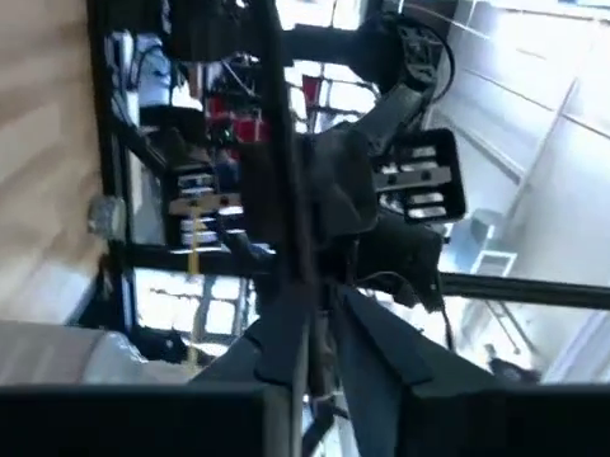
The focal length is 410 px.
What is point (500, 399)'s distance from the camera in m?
0.039

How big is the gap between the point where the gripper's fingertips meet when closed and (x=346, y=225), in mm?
117

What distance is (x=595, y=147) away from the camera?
3127mm

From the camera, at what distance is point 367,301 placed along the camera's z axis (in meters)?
0.092

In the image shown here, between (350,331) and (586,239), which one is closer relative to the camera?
(350,331)

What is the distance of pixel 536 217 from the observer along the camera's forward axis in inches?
142.23

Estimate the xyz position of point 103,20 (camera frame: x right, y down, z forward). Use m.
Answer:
(-0.246, -0.253, 0.488)

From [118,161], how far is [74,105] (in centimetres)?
12.4

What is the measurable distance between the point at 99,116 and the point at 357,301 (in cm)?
55.5

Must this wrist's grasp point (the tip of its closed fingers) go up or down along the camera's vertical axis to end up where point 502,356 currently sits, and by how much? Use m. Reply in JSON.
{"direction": "down", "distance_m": 1.118}

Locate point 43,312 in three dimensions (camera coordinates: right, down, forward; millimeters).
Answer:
(-299, 97, 453)

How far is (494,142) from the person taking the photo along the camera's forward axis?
4188 mm

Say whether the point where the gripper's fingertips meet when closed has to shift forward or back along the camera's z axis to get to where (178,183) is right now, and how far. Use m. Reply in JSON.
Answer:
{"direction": "forward", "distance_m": 0.152}

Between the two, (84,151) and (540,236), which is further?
(540,236)

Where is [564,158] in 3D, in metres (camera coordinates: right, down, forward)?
(2.077, -0.564, 3.378)

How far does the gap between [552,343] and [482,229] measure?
116.9 centimetres

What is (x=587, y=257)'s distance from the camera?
3134 mm

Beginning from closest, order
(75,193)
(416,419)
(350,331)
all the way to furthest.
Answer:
(416,419) < (350,331) < (75,193)

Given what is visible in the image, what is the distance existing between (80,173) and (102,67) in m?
0.137

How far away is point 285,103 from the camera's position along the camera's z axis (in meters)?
0.157

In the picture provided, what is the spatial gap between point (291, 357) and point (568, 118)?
4.004 metres

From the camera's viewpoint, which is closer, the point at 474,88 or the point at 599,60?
the point at 599,60

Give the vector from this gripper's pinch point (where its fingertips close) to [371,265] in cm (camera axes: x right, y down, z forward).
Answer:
(4.6, 0.9, 21.0)

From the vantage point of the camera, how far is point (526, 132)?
3.800m

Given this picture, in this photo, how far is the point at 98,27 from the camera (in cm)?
48.7

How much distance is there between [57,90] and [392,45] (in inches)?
15.10

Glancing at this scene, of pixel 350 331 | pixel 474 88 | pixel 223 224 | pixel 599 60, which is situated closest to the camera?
pixel 350 331
